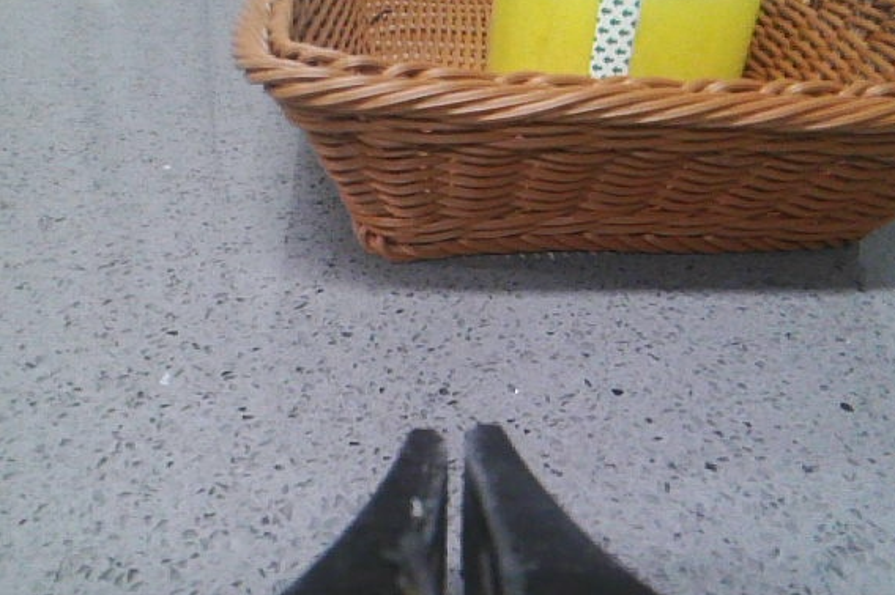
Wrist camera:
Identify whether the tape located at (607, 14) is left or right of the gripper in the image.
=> Right.
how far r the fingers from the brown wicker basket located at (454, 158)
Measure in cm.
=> Approximately 11.1 cm.
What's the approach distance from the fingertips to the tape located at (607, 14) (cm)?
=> Approximately 20.7 cm.
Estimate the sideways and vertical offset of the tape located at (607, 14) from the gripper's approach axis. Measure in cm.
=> 6.0 cm right / 6.9 cm up.
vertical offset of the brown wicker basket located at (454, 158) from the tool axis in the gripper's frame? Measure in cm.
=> 3.5 cm up.
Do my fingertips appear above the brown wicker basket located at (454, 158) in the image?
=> No.
